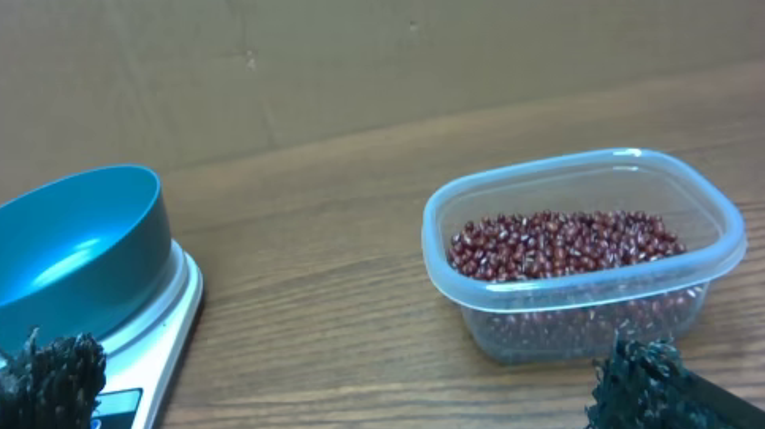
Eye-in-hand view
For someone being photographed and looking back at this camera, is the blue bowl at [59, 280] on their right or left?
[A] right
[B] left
[A] right
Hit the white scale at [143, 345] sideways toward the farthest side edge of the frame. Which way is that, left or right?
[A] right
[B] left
[A] right
